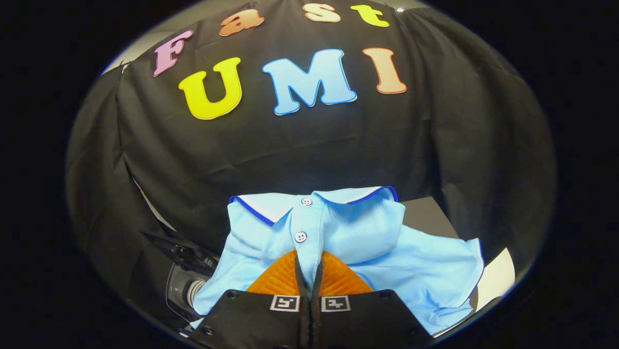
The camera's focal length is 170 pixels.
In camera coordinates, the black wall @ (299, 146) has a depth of 29.0 inches.
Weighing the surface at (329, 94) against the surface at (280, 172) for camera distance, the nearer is the surface at (329, 94).
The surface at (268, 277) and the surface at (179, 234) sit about 42.3 inches from each other.
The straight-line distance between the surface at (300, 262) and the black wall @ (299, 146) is 26.1 inches.
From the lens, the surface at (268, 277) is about 3.5 inches away.
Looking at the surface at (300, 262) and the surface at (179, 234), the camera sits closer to the surface at (300, 262).
